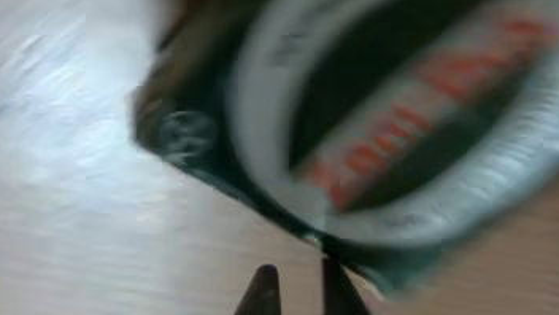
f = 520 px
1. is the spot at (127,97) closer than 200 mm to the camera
yes
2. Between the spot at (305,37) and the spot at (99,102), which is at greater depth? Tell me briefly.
The spot at (99,102).
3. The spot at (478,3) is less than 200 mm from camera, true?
yes
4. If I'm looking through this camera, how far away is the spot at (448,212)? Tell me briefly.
The spot at (448,212) sits about 93 mm away.
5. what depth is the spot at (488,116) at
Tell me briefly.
That's 86 mm.
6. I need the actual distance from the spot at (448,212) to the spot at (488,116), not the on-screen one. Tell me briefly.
Around 19 mm, point to point.
